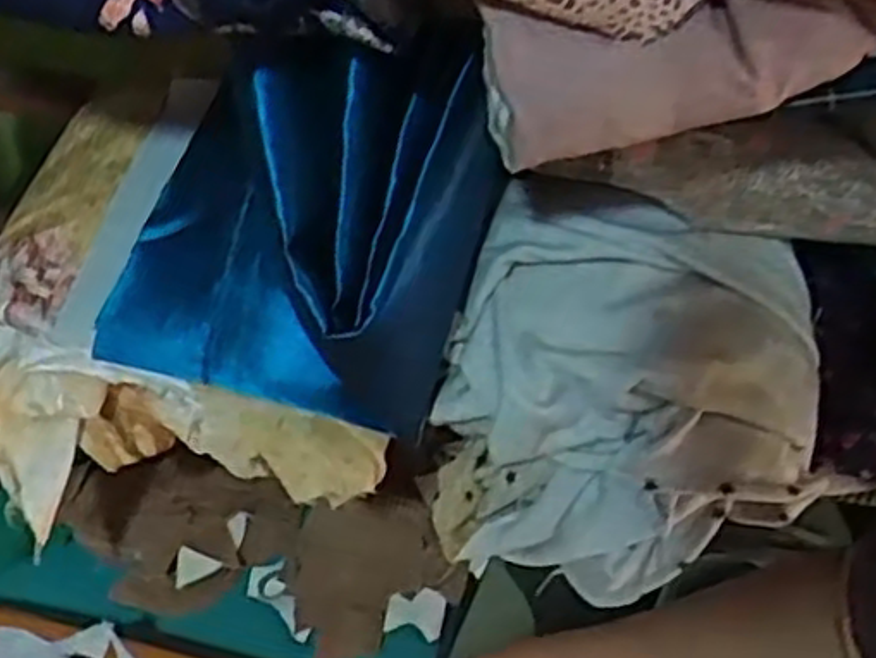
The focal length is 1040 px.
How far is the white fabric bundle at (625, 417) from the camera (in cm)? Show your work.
Endpoints: (607, 186), (607, 608)
True size ≈ 22.1 cm
Size in the image = 608 - 186 = 422 px
Depth = focal length · true size / size in the image = 1040 · 22.1 / 422 = 54.5 cm
